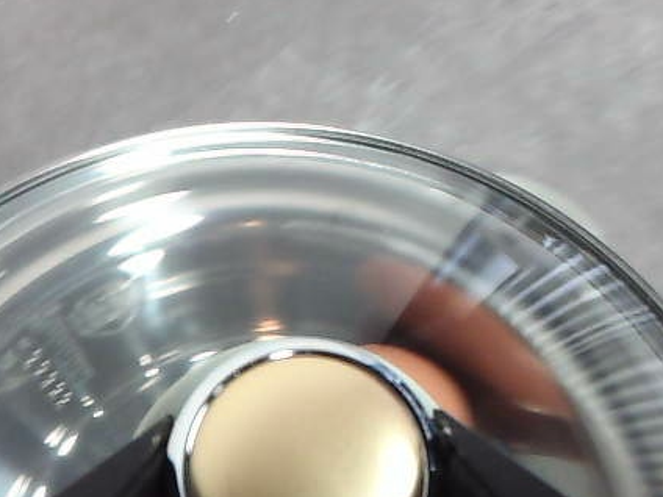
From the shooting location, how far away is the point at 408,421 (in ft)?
0.365

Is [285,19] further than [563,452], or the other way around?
[285,19]

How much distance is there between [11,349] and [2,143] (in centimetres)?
27.9

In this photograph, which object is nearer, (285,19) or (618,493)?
(618,493)

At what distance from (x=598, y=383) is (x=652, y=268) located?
0.748 feet

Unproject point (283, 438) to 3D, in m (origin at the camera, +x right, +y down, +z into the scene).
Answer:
(-0.007, 0.029, 0.107)

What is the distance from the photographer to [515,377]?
203mm

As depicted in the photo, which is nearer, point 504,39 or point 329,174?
point 329,174

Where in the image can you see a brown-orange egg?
(440, 386)

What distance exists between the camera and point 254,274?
8.73 inches

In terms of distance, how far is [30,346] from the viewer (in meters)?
0.199

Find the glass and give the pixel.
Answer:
[154,263]

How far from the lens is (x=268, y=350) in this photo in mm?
117

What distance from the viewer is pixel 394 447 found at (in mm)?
107

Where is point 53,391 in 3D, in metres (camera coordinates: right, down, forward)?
(-0.081, 0.042, 0.203)

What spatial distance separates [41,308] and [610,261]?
0.159m

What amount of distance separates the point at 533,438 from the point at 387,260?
0.219ft

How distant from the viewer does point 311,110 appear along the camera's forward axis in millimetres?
453

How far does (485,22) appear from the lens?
503 millimetres
